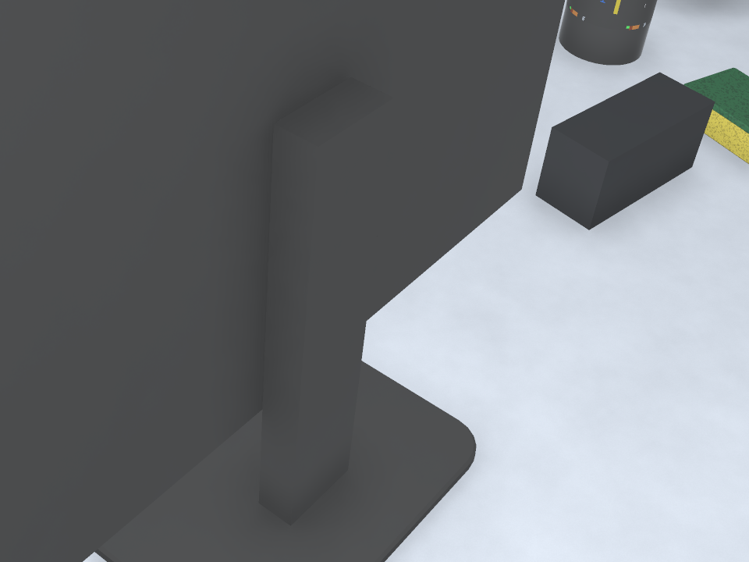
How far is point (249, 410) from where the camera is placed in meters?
0.586

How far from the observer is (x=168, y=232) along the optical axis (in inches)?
17.68

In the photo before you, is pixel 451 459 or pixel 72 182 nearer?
pixel 72 182

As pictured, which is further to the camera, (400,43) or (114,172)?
(400,43)

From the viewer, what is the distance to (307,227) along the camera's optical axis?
1.619ft

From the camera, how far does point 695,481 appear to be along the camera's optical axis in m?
0.708

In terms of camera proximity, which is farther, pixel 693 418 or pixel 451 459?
pixel 693 418

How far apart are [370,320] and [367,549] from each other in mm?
204

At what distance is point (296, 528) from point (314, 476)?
3.4cm

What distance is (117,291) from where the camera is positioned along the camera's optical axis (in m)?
0.439

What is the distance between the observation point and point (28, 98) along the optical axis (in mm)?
351

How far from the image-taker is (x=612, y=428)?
28.98 inches

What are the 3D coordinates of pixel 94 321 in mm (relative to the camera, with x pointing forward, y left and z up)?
(436, 112, -16)

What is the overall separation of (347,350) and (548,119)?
19.84 inches

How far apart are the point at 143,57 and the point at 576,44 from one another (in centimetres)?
79.3

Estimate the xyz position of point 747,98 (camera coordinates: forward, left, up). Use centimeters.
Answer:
(101.7, -34.9, 17.0)

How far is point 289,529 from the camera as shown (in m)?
0.638
